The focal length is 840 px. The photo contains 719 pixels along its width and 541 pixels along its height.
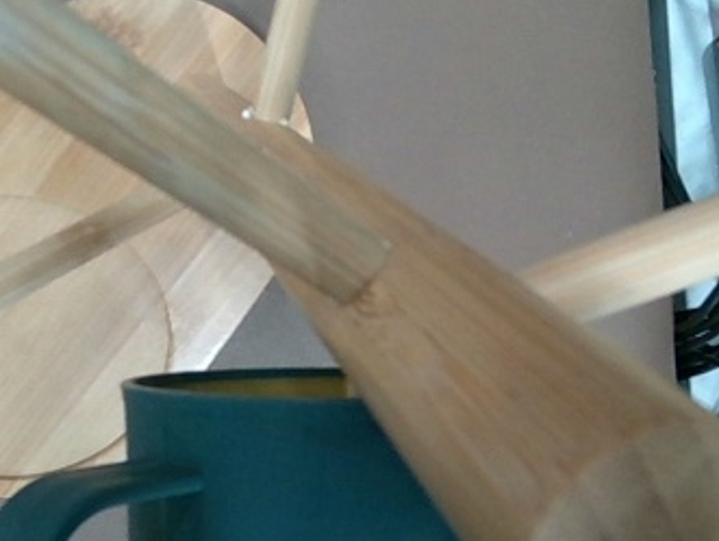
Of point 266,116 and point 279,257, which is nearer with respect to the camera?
point 279,257

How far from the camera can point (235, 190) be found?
9.0 centimetres

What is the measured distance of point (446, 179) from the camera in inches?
14.72

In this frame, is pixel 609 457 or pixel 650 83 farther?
pixel 650 83

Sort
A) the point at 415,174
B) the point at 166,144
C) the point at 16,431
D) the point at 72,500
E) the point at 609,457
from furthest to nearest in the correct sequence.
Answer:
the point at 415,174 → the point at 16,431 → the point at 72,500 → the point at 166,144 → the point at 609,457

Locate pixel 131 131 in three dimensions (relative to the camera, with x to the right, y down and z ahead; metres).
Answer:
(-0.022, -0.013, 0.081)

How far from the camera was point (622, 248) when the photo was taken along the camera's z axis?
9.8cm

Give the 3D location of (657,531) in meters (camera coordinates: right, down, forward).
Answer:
(0.023, 0.020, 0.064)

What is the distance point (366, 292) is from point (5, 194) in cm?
24.9

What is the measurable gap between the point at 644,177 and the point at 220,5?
0.694ft

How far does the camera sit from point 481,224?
0.386 meters

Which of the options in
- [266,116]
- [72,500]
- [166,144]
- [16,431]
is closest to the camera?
[166,144]

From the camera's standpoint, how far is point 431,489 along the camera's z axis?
0.078 m

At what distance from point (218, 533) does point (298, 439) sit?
18 mm

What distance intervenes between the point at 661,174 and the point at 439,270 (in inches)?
13.54

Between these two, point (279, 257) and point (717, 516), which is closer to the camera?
point (717, 516)

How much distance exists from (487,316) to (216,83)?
0.842 feet

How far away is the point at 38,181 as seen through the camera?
31.2 centimetres

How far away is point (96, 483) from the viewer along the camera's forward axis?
11.0 cm

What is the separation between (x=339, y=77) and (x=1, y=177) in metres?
0.135

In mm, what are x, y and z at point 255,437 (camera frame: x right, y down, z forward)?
(-14, 22, 110)

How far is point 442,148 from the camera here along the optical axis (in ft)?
1.208

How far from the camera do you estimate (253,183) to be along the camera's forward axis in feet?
0.297
